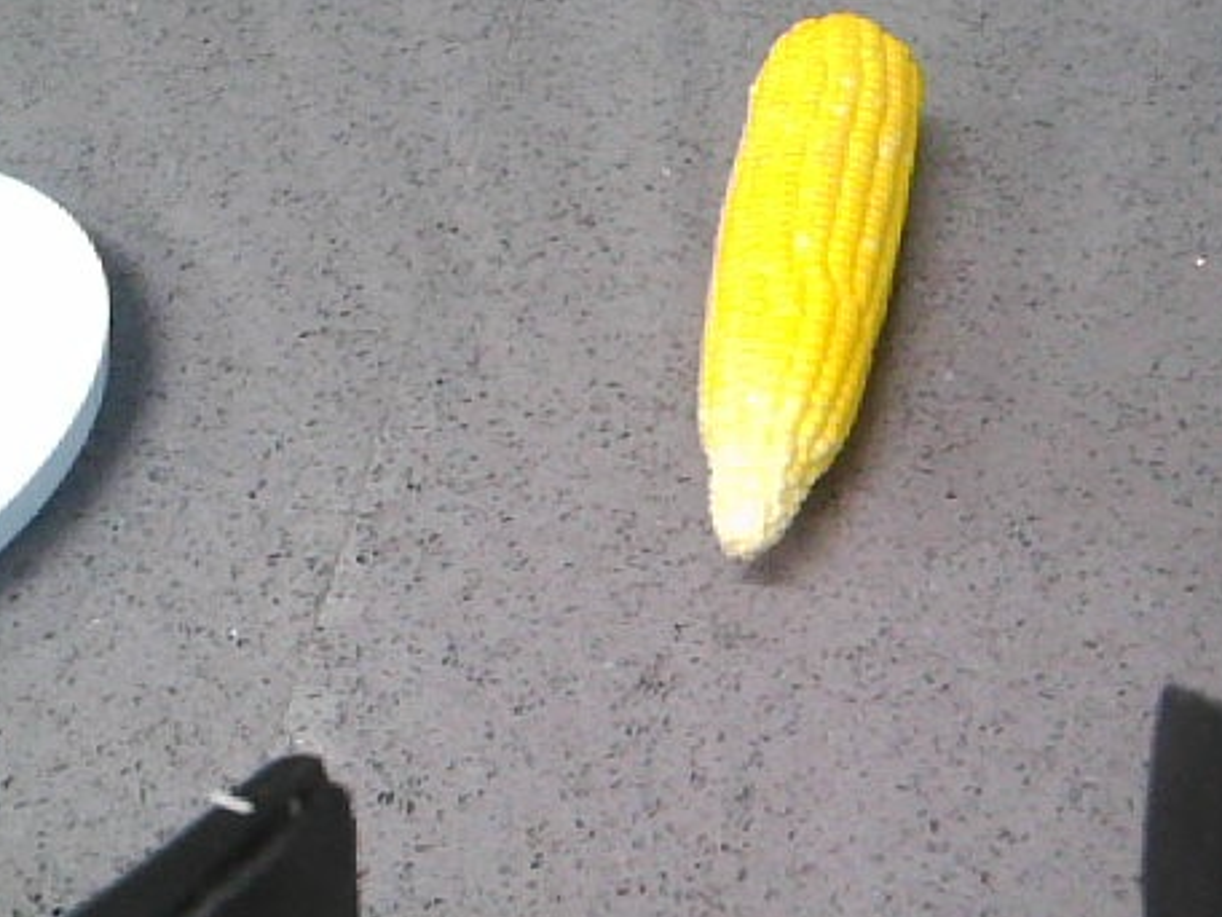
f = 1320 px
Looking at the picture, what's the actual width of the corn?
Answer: 4.6 centimeters
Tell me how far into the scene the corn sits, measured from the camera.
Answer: 33.6 centimeters
